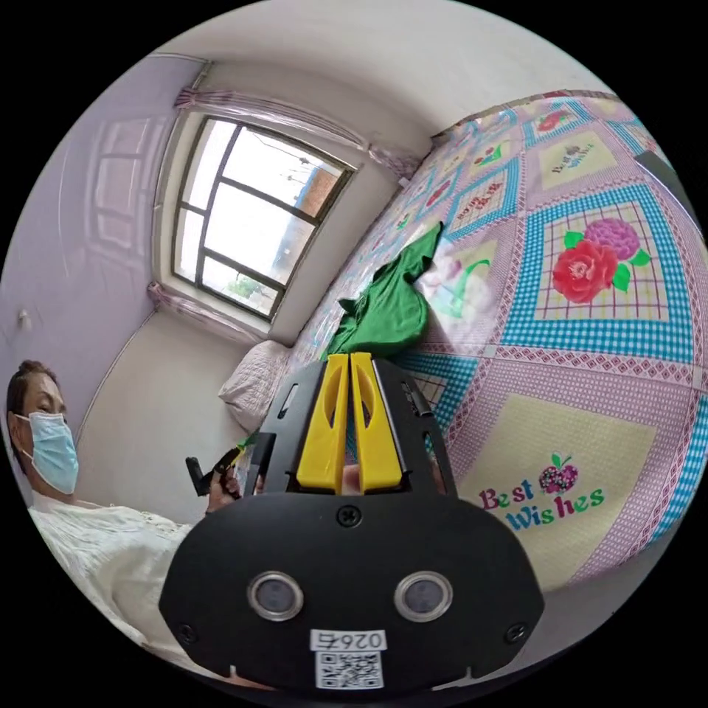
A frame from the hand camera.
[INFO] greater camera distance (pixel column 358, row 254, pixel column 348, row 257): Pixel column 348, row 257.
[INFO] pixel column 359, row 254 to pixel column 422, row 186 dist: 0.78 m.
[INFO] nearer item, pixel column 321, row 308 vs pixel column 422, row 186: Pixel column 422, row 186.
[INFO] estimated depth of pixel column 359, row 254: 1.62 m.
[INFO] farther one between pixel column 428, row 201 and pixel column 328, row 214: Pixel column 328, row 214.
